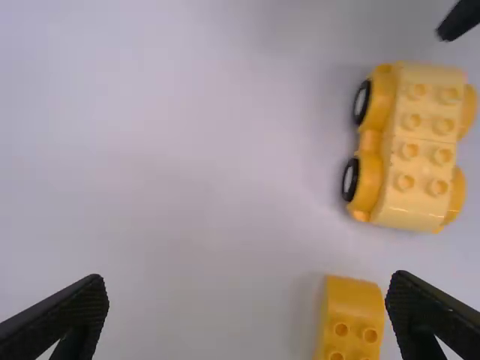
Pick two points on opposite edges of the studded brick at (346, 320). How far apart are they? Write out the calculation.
Real size ≈ 3.5 cm
Edges: (319, 316), (384, 327)
Apparent size = √((384 − 319)² + (327 − 316)²) = 66 px
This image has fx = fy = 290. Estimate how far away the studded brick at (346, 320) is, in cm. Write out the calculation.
Depth = focal length × real size ÷ apparent size = 290 × 3.5 ÷ 66 = 15.4 cm
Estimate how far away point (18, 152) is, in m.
0.211
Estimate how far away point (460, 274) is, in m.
0.180
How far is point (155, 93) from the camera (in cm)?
20.5
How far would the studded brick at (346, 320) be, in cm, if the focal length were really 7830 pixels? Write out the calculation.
Depth = focal length × real size ÷ apparent size = 7830 × 3.5 ÷ 66 = 415.2 cm
